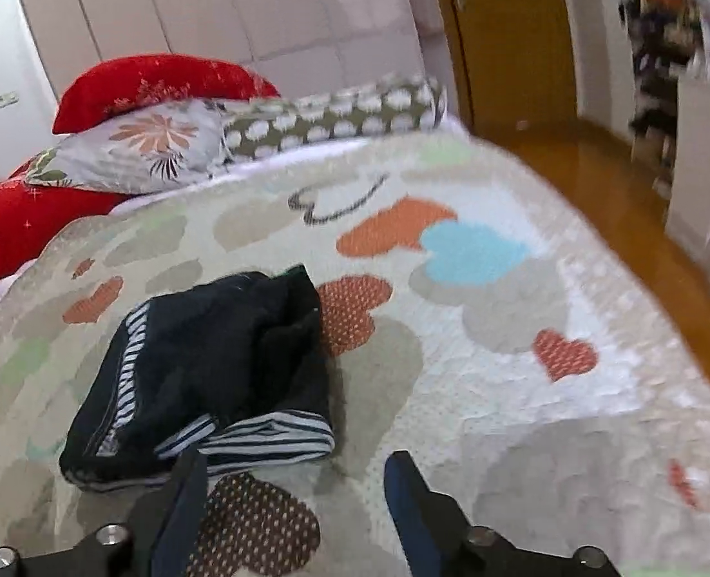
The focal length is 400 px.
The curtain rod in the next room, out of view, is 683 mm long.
- Camera distance of the floral pillow at <145, 147> in meters?
- 0.681 m
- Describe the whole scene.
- A bed with a heart-patterned quilt fills most of the view, with a dark piece of clothing with striped trim lying on it and several pillows near the headboard. Behind the bed on the right are a brown door, a shiny wooden floor and some cluttered shelves. Two dark gripper fingers reach in from the bottom edge.
- Work out how far the spotted bolster at <332, 116> is from the camera's viewpoint. Report lengths in meters.
- 0.678 m
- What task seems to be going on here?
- Folding or picking up clothing
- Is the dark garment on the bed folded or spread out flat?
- The dark garment is folded into a bundle.
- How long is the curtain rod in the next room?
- The curtain rod is 683 mm long.
